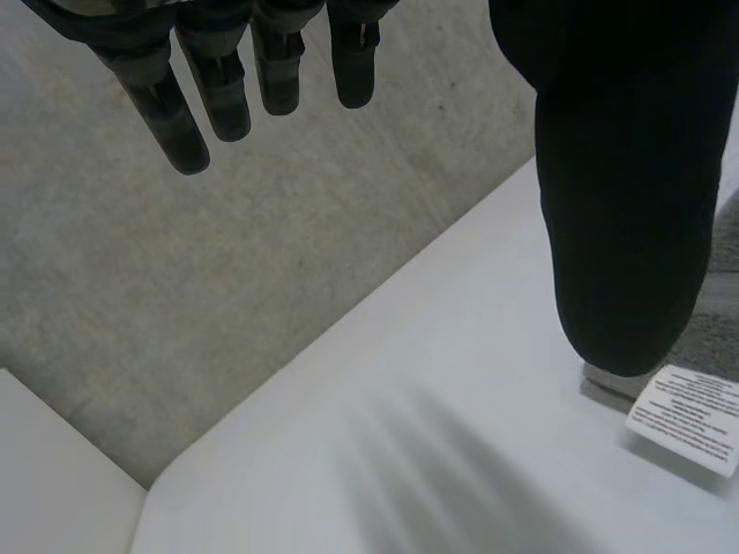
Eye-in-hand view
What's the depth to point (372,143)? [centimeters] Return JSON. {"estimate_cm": 65.2}
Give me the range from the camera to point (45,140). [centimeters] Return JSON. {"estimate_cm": 53.2}
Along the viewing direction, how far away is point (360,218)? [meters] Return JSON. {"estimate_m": 0.662}
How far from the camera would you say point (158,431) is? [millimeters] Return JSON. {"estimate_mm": 614}
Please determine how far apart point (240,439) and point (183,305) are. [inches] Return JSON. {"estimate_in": 7.6}
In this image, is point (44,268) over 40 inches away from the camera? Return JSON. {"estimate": false}
